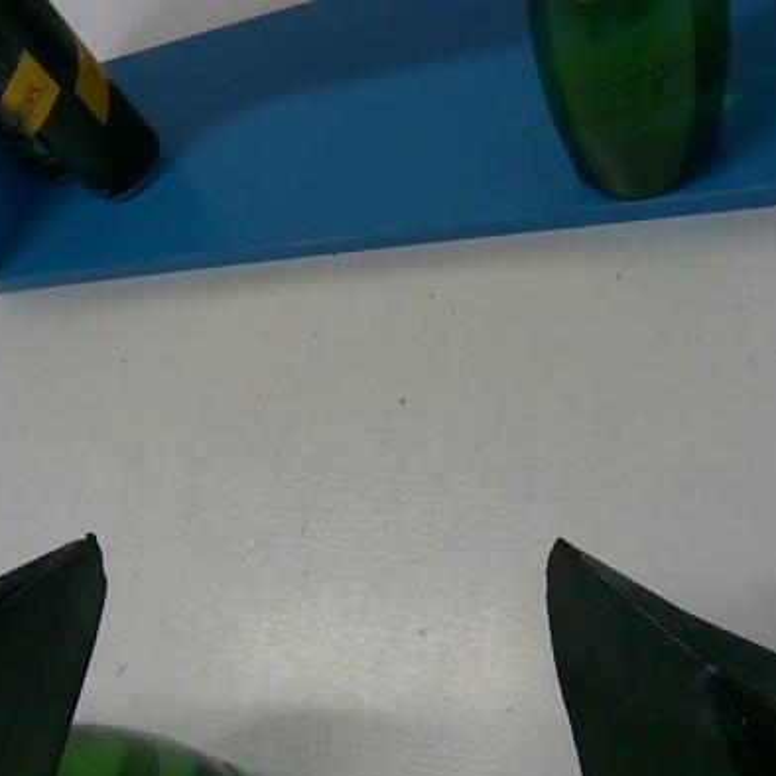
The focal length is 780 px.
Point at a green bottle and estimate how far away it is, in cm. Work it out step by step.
Location: (633, 69)
Edges: (548, 99), (723, 99)
Size in the image = 723 − 548 = 175 px
Actual size ≈ 6.5 cm
Distance = focal length × actual size ÷ size in the image = 780 × 6.5 ÷ 175 = 29.0 cm
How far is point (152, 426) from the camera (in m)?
0.41
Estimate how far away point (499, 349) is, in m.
0.34
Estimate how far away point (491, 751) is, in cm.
27.2
